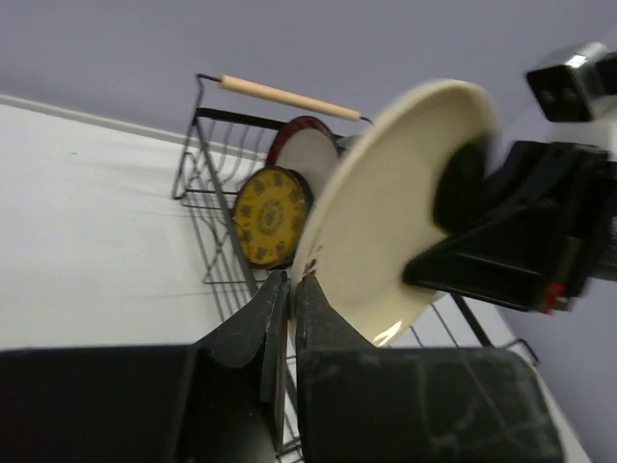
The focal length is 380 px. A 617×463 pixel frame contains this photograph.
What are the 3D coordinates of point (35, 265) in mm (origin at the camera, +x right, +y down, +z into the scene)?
(-302, 32, 408)

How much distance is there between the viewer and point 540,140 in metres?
0.859

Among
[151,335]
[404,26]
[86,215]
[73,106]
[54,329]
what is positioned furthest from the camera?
[404,26]

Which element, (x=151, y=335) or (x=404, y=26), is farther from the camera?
(x=404, y=26)

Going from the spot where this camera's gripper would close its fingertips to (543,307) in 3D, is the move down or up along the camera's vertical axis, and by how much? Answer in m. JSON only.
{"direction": "down", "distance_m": 0.026}

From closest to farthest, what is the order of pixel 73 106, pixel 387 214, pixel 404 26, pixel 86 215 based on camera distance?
pixel 387 214 < pixel 86 215 < pixel 73 106 < pixel 404 26

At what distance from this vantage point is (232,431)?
0.160 ft

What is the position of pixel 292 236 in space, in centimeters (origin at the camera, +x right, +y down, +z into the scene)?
(-2.5, 0.0, 49.9)

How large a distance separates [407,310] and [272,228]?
322mm

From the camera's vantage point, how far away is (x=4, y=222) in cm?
42.0

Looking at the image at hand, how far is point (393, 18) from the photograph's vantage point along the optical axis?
2.026 ft

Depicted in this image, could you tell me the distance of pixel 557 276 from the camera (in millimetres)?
216

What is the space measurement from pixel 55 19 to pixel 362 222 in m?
0.546

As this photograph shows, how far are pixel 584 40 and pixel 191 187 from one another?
842 millimetres

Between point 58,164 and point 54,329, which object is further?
point 58,164

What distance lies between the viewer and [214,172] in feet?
1.400

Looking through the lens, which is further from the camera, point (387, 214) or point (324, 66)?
point (324, 66)

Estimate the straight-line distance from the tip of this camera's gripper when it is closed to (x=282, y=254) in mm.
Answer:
361

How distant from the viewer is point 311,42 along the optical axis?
61.1 centimetres

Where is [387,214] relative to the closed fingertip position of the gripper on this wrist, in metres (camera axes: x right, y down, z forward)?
(0.044, -0.028, 0.043)

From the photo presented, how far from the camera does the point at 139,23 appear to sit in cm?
51.6

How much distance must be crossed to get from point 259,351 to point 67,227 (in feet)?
1.569

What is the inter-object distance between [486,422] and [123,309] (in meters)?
0.464

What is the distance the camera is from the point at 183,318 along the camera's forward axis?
1.502 feet

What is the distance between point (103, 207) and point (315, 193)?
282mm

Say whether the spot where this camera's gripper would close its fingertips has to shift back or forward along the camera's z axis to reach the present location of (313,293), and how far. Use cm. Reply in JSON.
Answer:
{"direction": "back", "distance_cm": 3.4}

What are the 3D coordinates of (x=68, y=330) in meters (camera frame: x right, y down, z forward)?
(-0.251, 0.097, 0.386)
